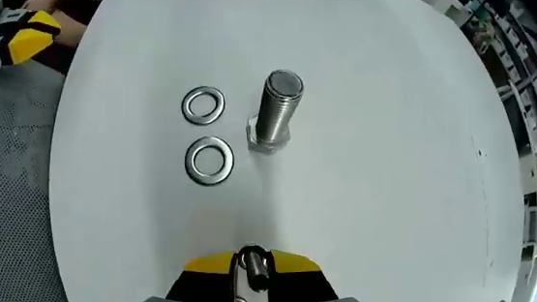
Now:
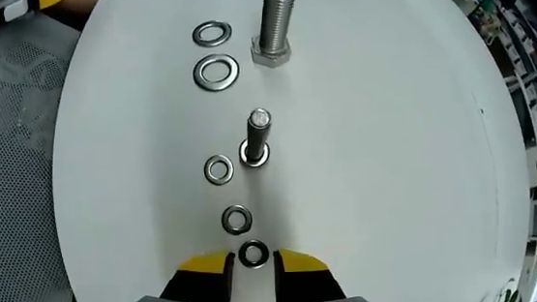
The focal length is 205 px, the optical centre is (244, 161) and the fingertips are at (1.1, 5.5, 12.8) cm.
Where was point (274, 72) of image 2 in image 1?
[271, 158]
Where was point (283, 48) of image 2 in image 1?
[282, 137]
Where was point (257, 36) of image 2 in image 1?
[254, 117]
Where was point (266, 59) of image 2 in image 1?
[263, 149]
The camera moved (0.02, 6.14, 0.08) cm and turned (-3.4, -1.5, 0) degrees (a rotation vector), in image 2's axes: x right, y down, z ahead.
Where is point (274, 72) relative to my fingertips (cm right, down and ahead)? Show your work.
Same point in image 1: (271, 158)
Lens distortion: too large to triangulate
Depth by eye ≈ 14.9 cm
Right of the camera ≈ 2.3 cm
Down from the camera ≈ -7.0 cm
From the fingertips = (right, down, depth) − fingertips = (2.3, -7.0, 14.9) − (1.1, 5.5, 12.8) = (1.2, -12.5, 2.1) cm
Between the fingers? no
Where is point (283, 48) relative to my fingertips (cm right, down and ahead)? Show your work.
Same point in image 1: (282, 137)
Lens distortion: too large to triangulate
Depth by eye ≈ 13.8 cm
Right of the camera ≈ 3.0 cm
Down from the camera ≈ -8.7 cm
From the fingertips = (right, down, depth) − fingertips = (3.0, -8.7, 13.8) − (1.1, 5.5, 12.8) = (1.9, -14.2, 1.0) cm
Between the fingers? no
